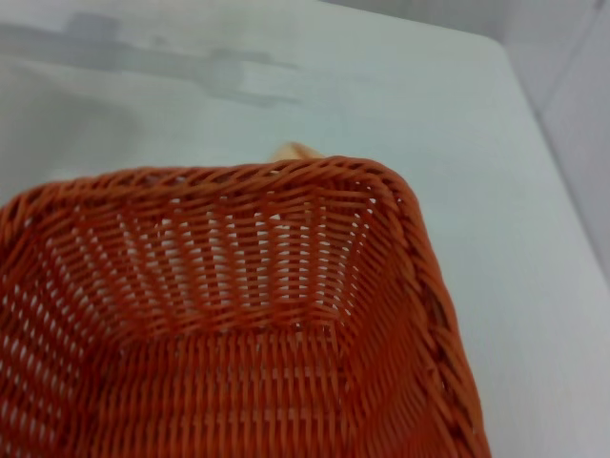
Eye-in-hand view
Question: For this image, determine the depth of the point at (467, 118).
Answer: 23.1 in

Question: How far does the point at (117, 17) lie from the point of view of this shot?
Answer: 23.4 in

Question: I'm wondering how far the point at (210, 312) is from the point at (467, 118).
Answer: 14.6 in

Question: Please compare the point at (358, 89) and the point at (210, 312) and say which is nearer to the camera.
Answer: the point at (210, 312)

